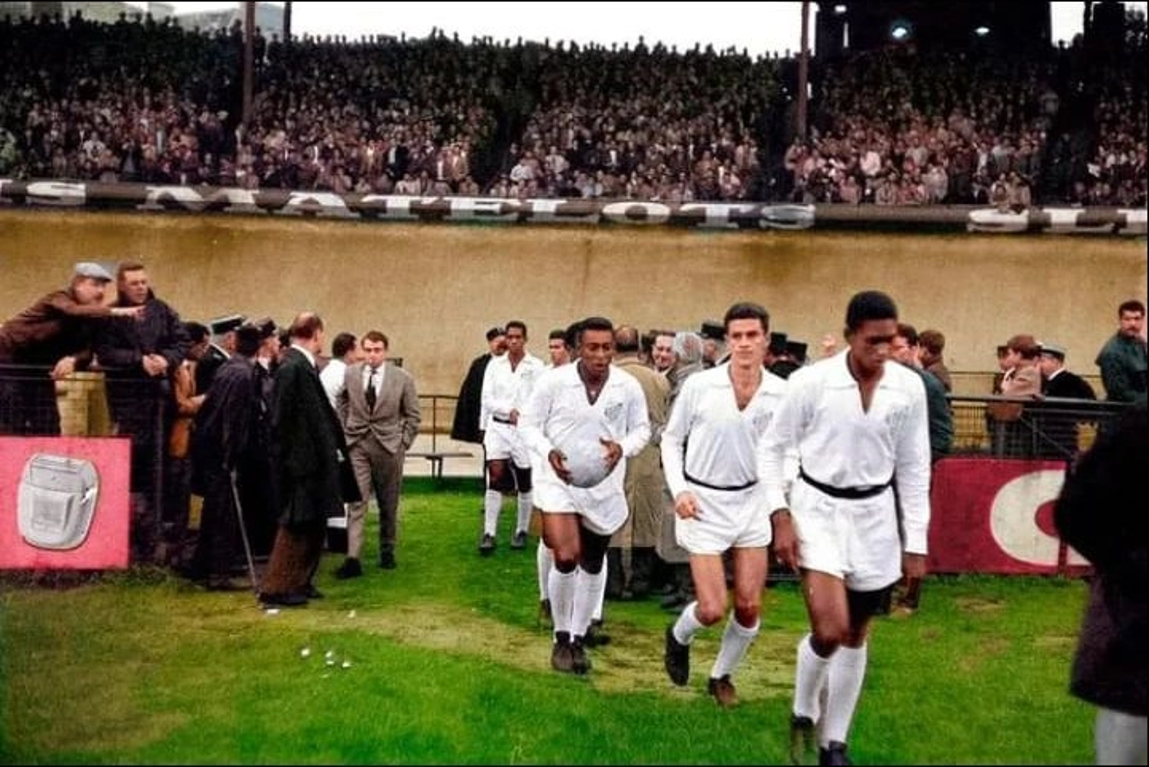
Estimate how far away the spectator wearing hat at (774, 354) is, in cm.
1124.2
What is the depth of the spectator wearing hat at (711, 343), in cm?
1081.6
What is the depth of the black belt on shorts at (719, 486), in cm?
731.2
